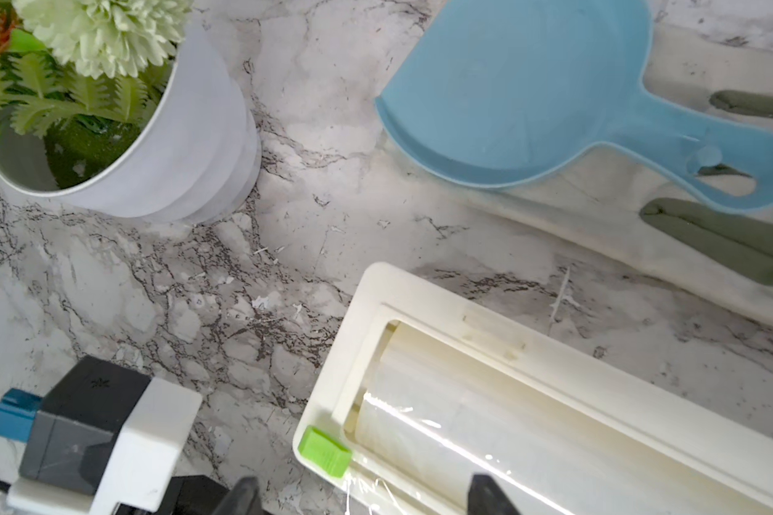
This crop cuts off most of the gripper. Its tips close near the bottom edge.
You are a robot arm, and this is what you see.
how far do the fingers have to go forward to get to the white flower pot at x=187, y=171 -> The white flower pot: 160 millimeters.
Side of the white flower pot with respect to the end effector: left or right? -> Looks like left.
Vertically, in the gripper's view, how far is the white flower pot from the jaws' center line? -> It's 31 millimeters up.
